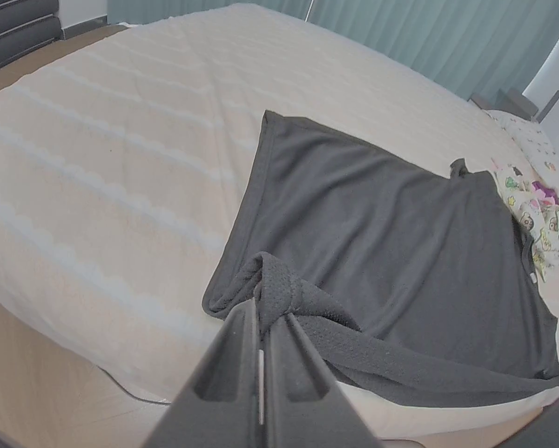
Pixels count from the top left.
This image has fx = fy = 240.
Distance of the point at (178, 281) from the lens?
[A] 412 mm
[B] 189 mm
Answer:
[B] 189 mm
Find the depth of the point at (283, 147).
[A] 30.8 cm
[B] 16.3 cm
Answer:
[A] 30.8 cm
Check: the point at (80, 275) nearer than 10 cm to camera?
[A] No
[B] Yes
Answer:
[A] No
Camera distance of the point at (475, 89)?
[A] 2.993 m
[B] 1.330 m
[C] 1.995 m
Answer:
[B] 1.330 m
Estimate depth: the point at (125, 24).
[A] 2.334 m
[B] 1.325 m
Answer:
[B] 1.325 m
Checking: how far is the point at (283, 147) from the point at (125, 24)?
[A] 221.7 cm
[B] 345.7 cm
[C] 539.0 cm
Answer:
[A] 221.7 cm
